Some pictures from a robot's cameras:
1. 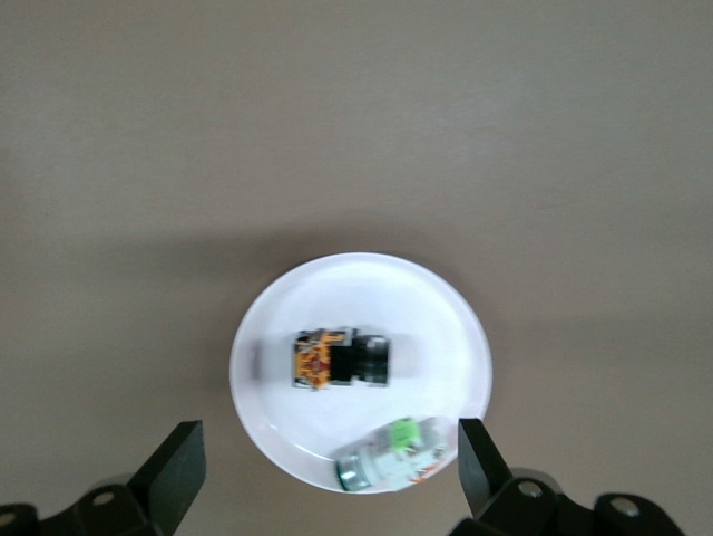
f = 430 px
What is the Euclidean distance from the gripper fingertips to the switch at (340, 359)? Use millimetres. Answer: 125 mm
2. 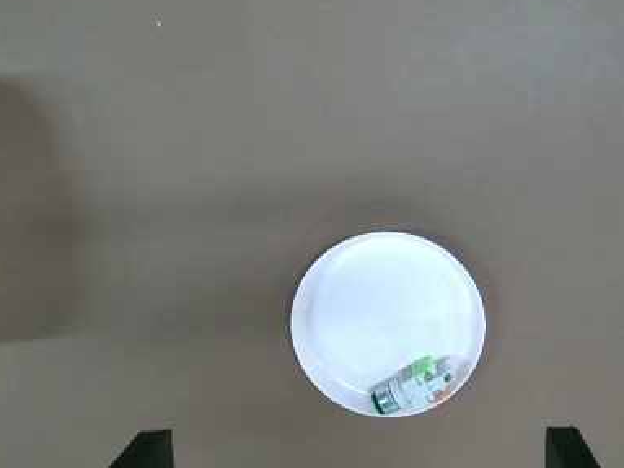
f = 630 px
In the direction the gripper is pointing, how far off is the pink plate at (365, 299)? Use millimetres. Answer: 436 mm
